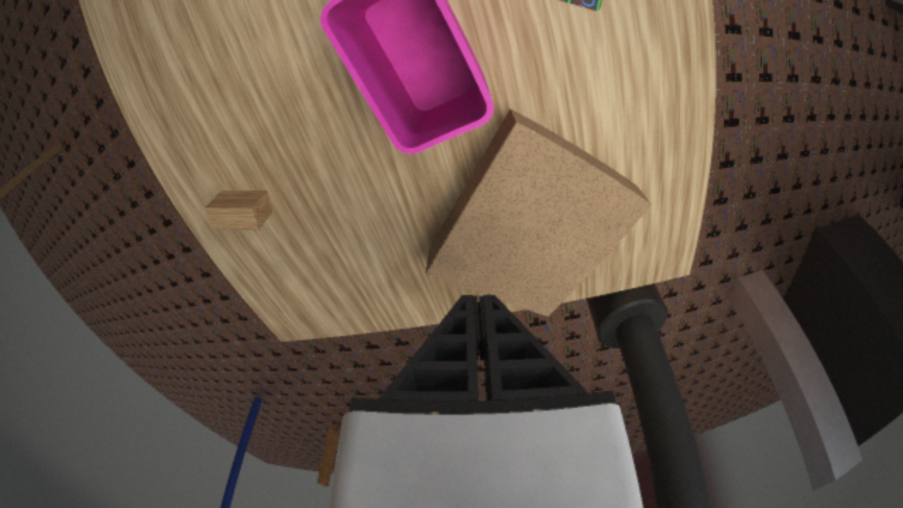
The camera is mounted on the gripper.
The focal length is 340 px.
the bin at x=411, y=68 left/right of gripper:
left
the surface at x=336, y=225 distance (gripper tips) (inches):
7.5
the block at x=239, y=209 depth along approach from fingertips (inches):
4.5
